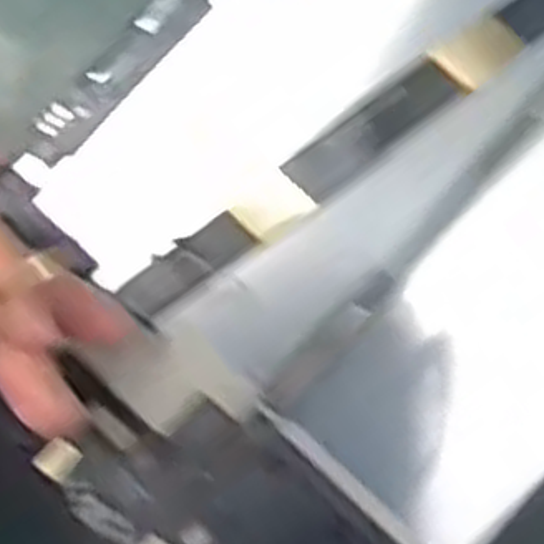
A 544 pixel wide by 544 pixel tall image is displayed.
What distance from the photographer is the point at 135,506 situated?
0.932ft

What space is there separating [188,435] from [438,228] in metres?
0.08

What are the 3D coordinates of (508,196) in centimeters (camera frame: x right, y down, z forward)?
(5.5, -1.7, 26.9)

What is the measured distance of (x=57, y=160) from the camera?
0.29 meters

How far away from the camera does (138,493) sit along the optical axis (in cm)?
28.4

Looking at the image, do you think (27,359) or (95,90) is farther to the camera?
(95,90)

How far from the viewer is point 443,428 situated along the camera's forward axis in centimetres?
27.5

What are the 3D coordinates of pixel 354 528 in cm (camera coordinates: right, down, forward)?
(1.9, 5.9, 27.7)

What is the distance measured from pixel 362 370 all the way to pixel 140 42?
9.8 cm

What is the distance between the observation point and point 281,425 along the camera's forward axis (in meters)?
0.28

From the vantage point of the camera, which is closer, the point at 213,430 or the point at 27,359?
the point at 27,359

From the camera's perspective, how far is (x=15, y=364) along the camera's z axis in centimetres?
25.0

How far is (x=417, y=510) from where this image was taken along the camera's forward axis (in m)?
0.28

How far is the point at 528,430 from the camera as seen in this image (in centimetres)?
27.2

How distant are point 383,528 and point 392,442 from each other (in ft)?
0.06

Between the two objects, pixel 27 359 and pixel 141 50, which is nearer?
pixel 27 359

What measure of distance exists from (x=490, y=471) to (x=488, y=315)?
0.04 metres

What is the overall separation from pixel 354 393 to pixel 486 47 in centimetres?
8.9

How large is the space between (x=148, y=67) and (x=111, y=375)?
0.08 metres

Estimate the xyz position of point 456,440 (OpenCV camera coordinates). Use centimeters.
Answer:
(4.3, 3.9, 27.5)

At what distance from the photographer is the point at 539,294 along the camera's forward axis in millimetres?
270
